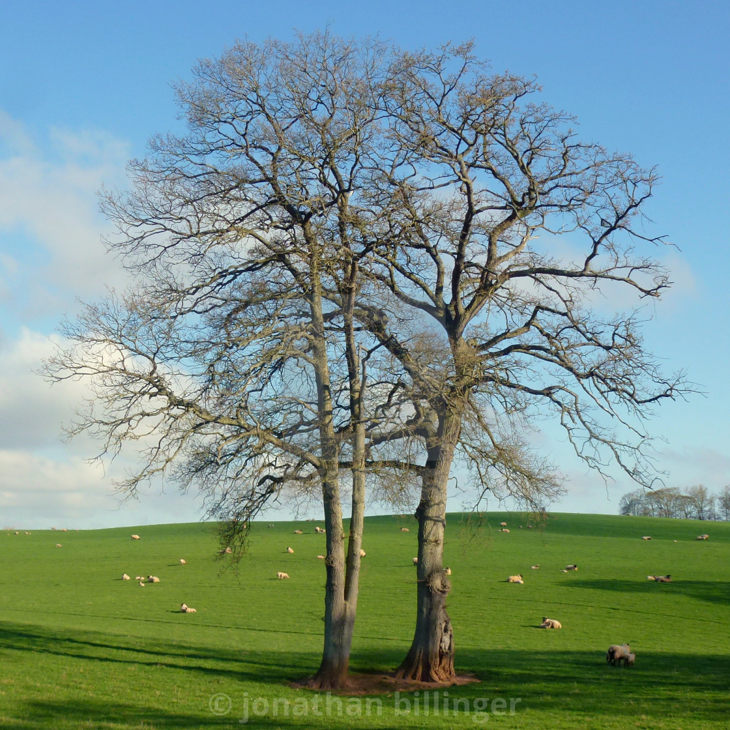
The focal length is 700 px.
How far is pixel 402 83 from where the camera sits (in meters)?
18.7

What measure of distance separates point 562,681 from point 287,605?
62.5 ft

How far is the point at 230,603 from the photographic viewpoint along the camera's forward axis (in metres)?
35.8

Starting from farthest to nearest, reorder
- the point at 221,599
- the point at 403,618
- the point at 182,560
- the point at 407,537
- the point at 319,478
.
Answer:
the point at 407,537 > the point at 182,560 > the point at 221,599 > the point at 403,618 > the point at 319,478

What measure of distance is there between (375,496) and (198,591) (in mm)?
26888

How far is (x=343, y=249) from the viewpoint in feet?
57.0

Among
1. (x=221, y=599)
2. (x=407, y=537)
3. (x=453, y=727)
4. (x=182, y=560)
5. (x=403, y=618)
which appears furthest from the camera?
(x=407, y=537)

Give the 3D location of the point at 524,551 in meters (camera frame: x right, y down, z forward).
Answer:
(12.35, 14.48, 54.12)

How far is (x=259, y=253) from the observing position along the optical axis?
18922mm

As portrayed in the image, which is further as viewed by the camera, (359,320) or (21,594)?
(21,594)

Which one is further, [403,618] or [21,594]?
[21,594]

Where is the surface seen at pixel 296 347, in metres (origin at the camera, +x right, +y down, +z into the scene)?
(-1.81, -0.47, 18.39)

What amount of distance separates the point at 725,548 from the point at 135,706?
51846mm

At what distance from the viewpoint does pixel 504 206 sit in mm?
19469

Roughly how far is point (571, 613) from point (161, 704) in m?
22.6

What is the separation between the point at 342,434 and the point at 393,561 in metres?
33.0

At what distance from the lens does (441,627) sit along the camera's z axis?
18047 millimetres

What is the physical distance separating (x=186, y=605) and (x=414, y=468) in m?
22.1

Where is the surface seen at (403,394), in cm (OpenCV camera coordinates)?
(97, 76, 1780)

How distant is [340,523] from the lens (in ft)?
60.2

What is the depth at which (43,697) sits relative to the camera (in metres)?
16.8

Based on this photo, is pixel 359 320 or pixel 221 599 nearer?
pixel 359 320

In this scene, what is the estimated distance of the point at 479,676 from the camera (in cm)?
1902
